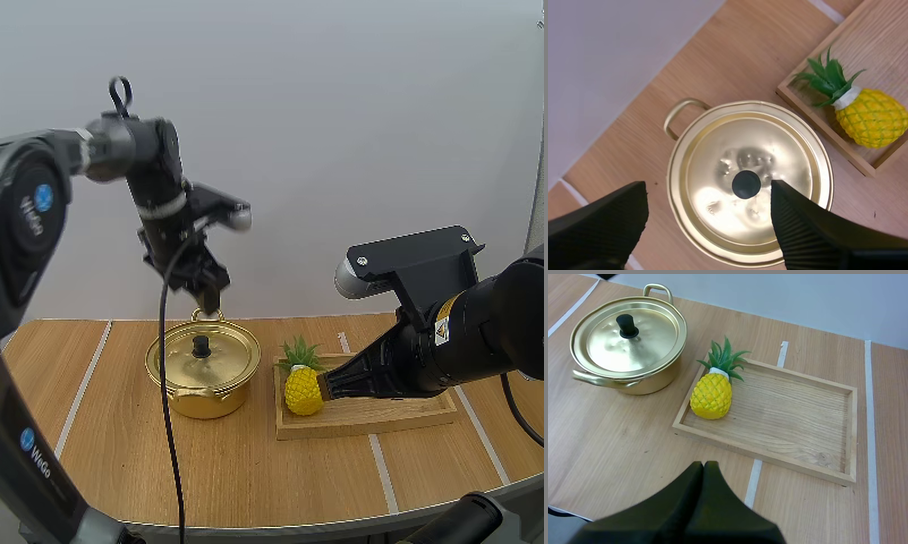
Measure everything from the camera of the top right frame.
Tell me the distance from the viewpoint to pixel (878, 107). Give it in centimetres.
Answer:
19.5
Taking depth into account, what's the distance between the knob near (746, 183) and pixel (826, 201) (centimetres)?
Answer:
7.6
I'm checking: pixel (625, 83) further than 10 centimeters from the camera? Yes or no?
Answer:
Yes
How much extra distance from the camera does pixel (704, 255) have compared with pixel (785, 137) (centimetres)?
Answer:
7.7
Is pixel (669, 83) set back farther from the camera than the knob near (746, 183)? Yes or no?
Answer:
Yes
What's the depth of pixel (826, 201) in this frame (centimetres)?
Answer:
19.1
